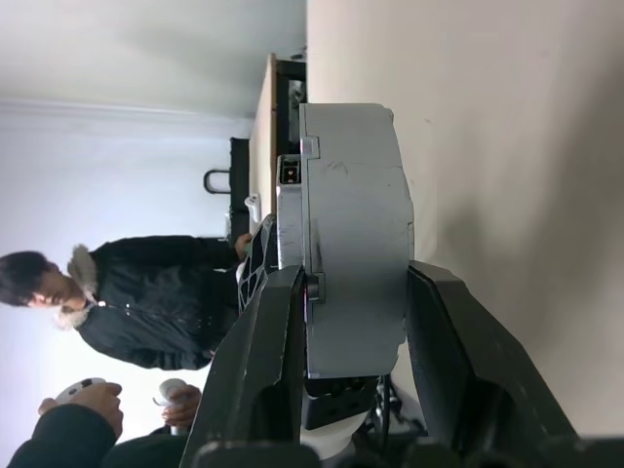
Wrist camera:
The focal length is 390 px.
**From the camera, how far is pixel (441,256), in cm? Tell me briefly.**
Looks like 24.2 cm.

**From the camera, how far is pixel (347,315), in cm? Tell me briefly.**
Looks like 9.7 cm.

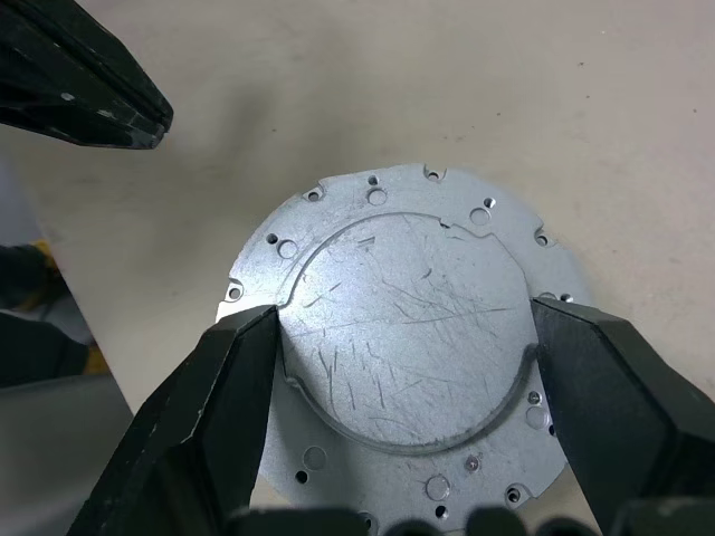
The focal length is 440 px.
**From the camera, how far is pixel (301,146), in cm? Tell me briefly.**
Looks like 15.6 cm.

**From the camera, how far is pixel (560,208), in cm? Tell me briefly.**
Looks like 14.7 cm.

